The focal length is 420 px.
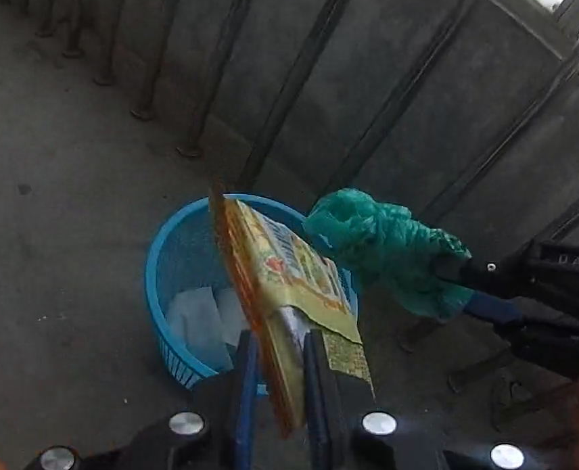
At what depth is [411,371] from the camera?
2.454 ft

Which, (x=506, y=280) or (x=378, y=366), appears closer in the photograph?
(x=506, y=280)

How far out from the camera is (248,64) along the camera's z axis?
30.46 inches

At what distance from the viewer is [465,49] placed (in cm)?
55.6

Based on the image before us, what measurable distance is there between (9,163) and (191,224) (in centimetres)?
43.8

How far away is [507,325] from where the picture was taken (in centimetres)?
19.8

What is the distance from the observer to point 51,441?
1.441ft

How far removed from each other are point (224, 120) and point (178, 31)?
22.4cm

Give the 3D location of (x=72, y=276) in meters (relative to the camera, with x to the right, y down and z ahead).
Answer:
(-0.338, 0.064, 0.584)

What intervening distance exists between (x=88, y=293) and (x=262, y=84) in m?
0.507

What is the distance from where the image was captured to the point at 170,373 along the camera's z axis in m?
0.569

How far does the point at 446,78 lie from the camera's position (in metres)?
0.600

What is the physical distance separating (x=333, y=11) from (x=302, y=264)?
46.8 cm

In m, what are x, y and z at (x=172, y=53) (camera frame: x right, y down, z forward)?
(-0.251, -0.398, 0.819)

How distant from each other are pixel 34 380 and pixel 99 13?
0.779 metres

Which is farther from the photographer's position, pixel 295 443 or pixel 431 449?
pixel 295 443

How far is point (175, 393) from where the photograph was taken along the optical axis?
0.555 m

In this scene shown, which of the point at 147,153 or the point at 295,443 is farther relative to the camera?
the point at 147,153

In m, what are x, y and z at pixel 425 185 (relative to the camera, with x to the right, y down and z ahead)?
(0.248, -0.091, 0.729)

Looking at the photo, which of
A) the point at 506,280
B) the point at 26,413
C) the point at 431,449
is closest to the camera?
the point at 431,449

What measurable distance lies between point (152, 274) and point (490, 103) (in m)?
0.554

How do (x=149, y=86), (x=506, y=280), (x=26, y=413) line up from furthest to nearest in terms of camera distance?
(x=149, y=86) → (x=26, y=413) → (x=506, y=280)

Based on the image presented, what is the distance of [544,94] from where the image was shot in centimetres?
42.4
